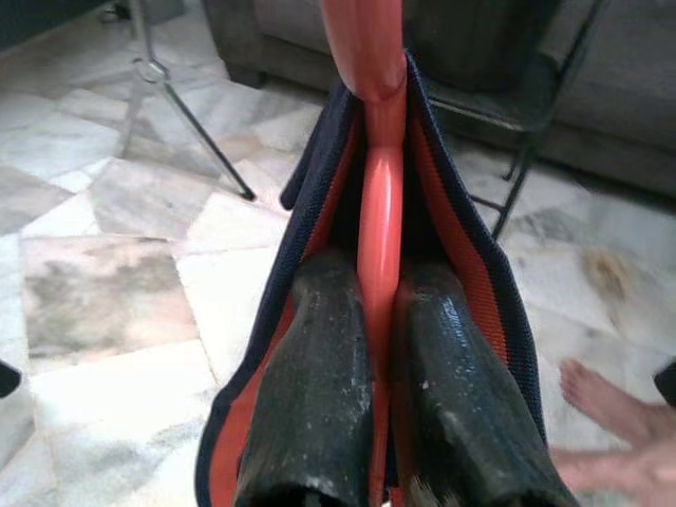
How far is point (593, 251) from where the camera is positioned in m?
1.030

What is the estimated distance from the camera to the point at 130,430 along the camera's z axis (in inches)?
27.68

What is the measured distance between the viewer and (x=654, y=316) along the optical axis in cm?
93.0

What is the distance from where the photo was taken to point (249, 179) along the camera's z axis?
3.596 ft

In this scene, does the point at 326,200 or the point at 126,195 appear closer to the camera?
the point at 326,200

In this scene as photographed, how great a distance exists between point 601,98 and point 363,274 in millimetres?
1109

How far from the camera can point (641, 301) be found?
0.951m

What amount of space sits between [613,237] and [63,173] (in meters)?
1.386

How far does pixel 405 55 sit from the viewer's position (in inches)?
3.31

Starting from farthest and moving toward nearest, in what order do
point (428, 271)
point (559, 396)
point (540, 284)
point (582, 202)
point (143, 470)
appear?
point (582, 202) > point (540, 284) > point (559, 396) > point (143, 470) > point (428, 271)

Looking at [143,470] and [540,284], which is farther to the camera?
[540,284]

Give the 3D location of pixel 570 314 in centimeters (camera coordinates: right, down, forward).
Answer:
(50.7, 12.9, 91.5)

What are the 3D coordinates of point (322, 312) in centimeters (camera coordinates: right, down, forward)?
(-0.2, 0.9, 6.6)

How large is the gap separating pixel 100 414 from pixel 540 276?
0.931 m

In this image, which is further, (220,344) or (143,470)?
(220,344)

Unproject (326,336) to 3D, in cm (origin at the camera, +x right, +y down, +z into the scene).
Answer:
(-0.1, 1.2, 6.1)

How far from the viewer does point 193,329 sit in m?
0.827

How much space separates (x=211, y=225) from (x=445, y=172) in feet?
3.129

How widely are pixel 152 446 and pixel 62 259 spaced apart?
0.461 meters

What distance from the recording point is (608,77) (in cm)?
91.3

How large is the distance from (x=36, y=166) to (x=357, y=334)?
1271mm

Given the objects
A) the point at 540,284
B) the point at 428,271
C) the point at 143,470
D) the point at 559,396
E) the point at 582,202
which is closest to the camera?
the point at 428,271

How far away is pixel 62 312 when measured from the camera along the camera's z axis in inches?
32.32
